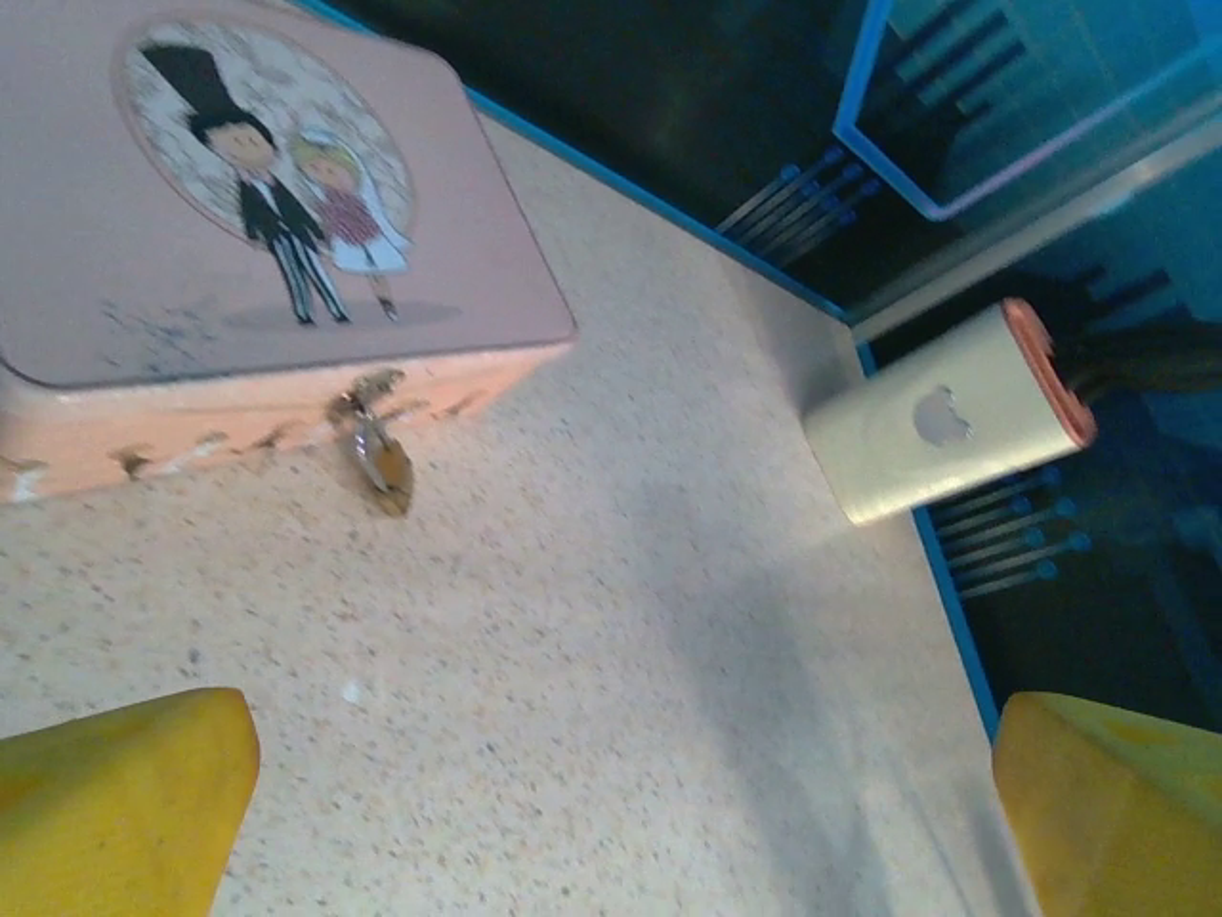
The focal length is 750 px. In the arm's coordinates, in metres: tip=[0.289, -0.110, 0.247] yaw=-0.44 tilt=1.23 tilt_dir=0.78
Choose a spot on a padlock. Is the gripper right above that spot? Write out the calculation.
Padlock: at (388, 472)
Going straight down, the gripper lands at: (108, 872)
Gap right in the picture ≈ 0.051 m
Gap up in the picture ≈ 0.166 m
Picture right, in the arm's axes = (cos(yaw), sin(yaw)) = (cos(-0.44), sin(-0.44)) = (0.905, -0.426)
Picture up, in the arm's axes = (-sin(yaw), cos(yaw)) = (0.426, 0.905)
Move = gap right * picture right + gap up * picture up = 0.051 * (0.905, -0.426) + 0.166 * (0.426, 0.905) = (0.117, 0.129) m
Goal = tip + move = (0.289, -0.110) + (0.117, 0.129) = (0.406, 0.019) m
Length of the move = sqrt(0.117^2 + 0.129^2) = 0.174 m
Lined up (within 0.02 m)? 0.174 >= 0.02, so no
